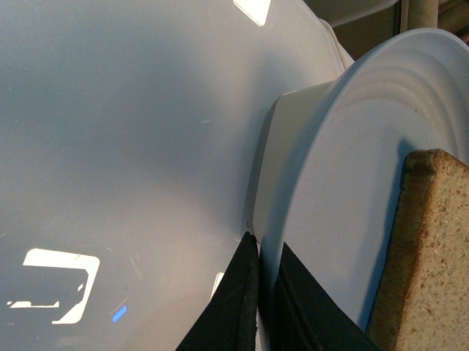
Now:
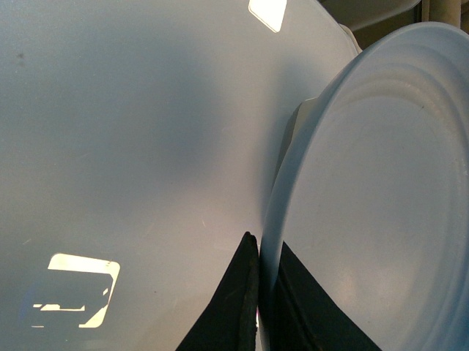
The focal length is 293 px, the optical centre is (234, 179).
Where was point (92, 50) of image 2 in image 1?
[66, 36]
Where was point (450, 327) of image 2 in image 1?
hidden
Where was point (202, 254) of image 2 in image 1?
[182, 248]
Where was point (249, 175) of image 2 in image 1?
[230, 169]
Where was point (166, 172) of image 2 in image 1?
[145, 165]
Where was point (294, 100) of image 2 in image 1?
[276, 94]
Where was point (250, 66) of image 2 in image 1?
[232, 58]
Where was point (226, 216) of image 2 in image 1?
[206, 210]
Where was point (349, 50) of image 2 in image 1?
[328, 45]
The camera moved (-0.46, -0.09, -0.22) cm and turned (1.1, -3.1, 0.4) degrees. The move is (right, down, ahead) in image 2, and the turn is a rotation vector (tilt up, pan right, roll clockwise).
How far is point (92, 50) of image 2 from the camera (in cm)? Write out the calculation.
Match in image 1: (66, 36)
Lens distortion: small
Corrected for the turn = (66, 36) rotated by (-1.1, 3.1, -0.4) degrees = (87, 48)
Parallax in x = 87 - 92 = -5 px, too small to triangulate
Depth ≈ 30.7 cm
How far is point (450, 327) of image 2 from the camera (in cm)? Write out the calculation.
Match in image 1: hidden, so can't triangulate
Depth ≈ 18.5 cm
